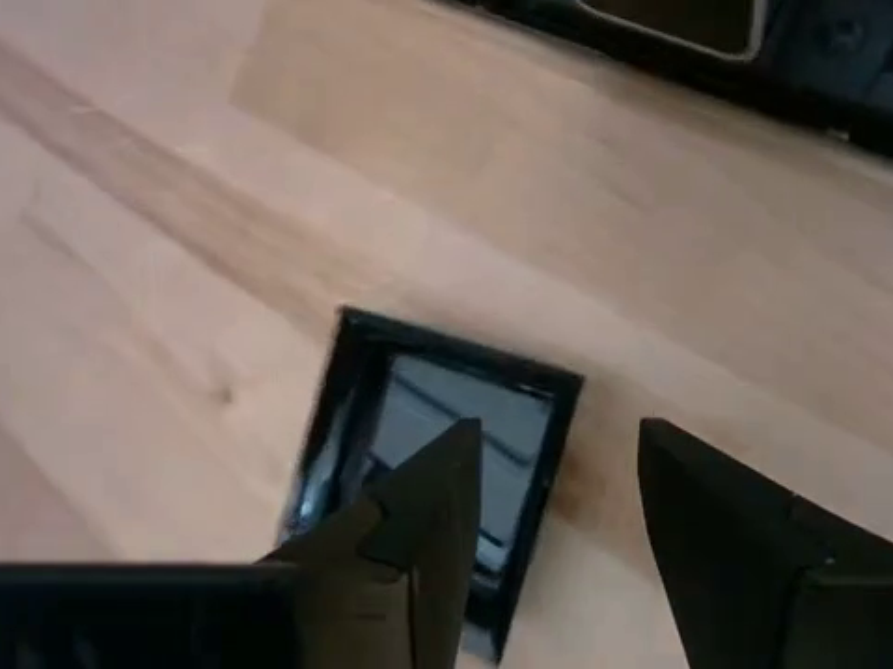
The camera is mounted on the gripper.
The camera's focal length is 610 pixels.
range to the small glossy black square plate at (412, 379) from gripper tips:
5.2 centimetres.
